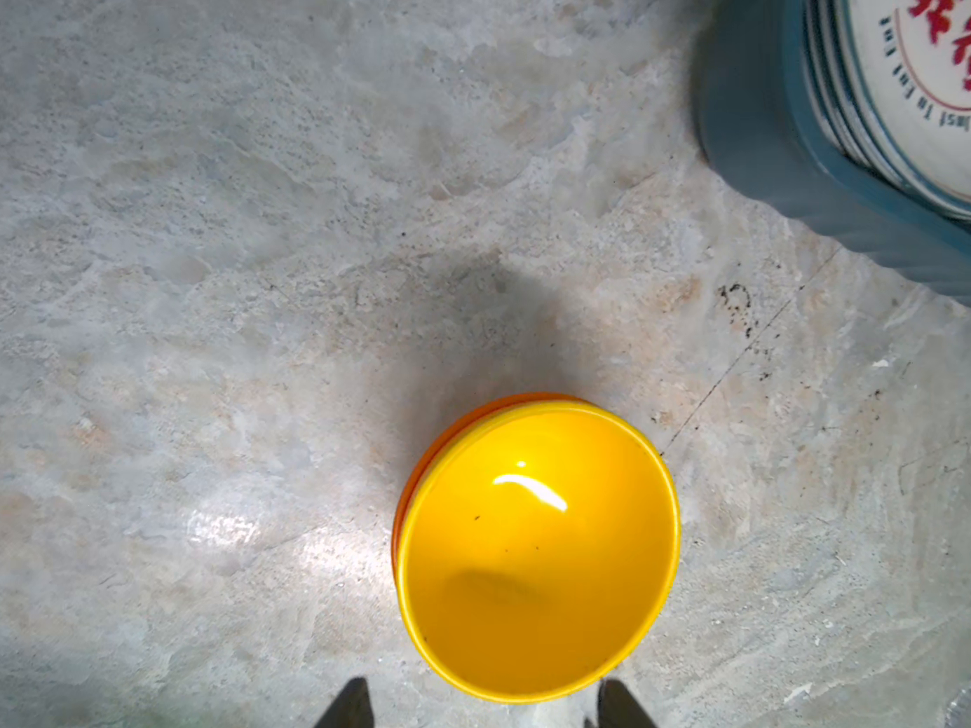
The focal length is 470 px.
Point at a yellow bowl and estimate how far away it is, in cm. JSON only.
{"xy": [538, 553], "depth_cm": 22.1}
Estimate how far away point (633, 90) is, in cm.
21.7
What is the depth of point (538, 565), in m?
0.221
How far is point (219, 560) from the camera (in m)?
0.218
